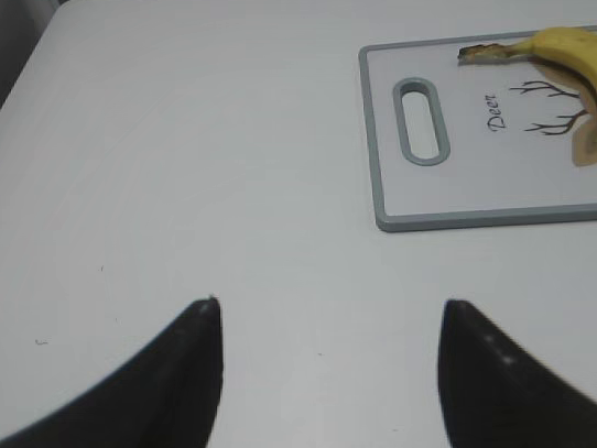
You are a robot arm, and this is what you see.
### Is it the spot at pixel (x=327, y=430) or the spot at pixel (x=20, y=370) that's farther from the camera?
spot at pixel (x=20, y=370)

### Checking: how far is the spot at pixel (x=109, y=182) from my camera right now? Use centimeters.
47.9

### From the camera, how far is the spot at pixel (x=160, y=353)? Use centimeters.
9.4

### The spot at pixel (x=490, y=444) or the spot at pixel (x=115, y=356): which one is nearer the camera?
spot at pixel (x=490, y=444)

### Tell me if the spot at pixel (x=391, y=199) is beyond 70 centimeters from the camera. True or false?
False

### What's the spatial distance between the spot at pixel (x=490, y=444) and the spot at pixel (x=327, y=430)? Use centimeters.
25.6

